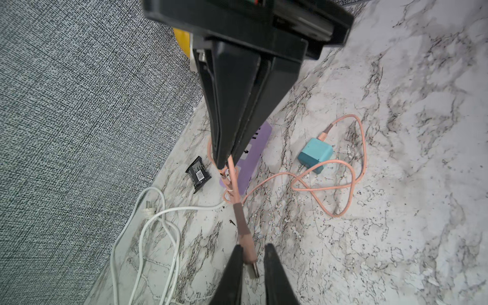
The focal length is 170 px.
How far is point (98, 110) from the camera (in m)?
0.435
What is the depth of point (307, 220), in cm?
26.6
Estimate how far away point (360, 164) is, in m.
0.260
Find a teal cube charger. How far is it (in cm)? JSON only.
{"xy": [317, 151], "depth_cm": 27.5}
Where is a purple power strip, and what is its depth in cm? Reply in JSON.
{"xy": [248, 162], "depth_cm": 34.1}
